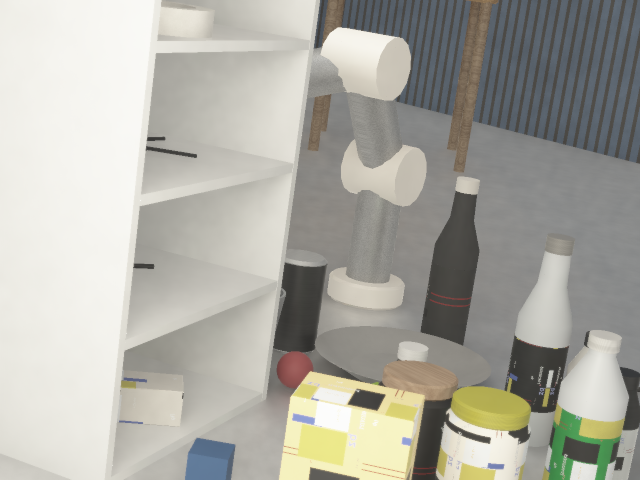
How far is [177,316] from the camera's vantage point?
3.715 ft

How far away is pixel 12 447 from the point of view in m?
1.11

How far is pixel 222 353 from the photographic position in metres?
1.35

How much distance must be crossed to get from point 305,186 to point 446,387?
5.007 feet

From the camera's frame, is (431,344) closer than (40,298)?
No

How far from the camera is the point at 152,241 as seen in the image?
136.6 cm

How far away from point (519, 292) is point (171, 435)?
36.17 inches

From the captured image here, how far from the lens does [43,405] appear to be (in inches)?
42.71

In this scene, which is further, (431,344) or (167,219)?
(431,344)

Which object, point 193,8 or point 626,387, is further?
point 626,387

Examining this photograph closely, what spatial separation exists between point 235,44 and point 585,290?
3.630 ft

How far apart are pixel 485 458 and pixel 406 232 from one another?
4.198 ft

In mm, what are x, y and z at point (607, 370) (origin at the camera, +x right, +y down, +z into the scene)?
(266, 121, 1111)

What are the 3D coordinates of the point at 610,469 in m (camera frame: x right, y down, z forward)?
(0.274, 0.216, 1.130)

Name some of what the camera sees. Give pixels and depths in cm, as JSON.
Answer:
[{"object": "bottle", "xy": [589, 415], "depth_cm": 110.8}]

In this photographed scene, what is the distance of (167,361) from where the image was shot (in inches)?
54.40

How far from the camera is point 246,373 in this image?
4.389ft

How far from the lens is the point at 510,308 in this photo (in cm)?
186.1
